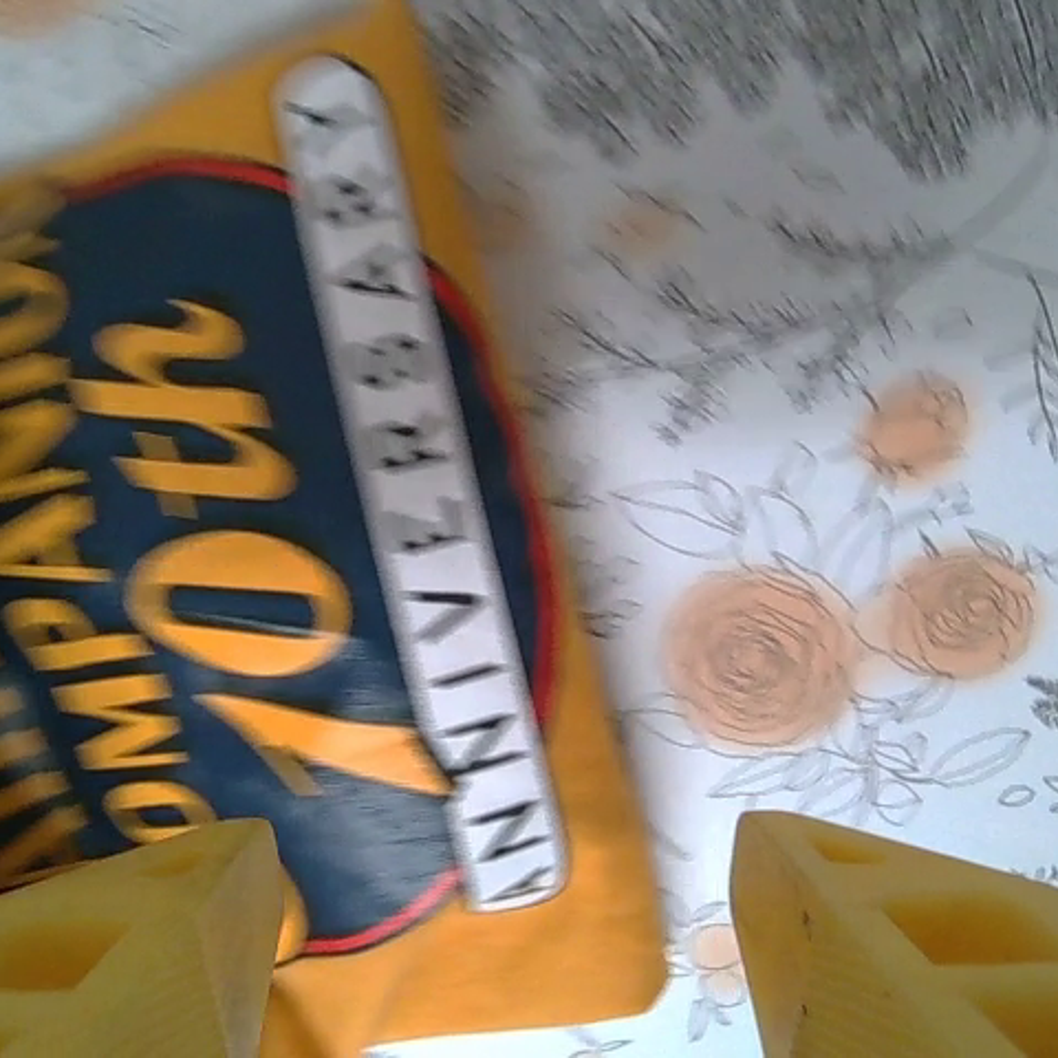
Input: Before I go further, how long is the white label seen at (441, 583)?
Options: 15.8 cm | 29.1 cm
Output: 15.8 cm
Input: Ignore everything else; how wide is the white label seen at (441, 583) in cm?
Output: 1.9 cm
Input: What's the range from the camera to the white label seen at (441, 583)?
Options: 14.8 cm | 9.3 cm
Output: 14.8 cm
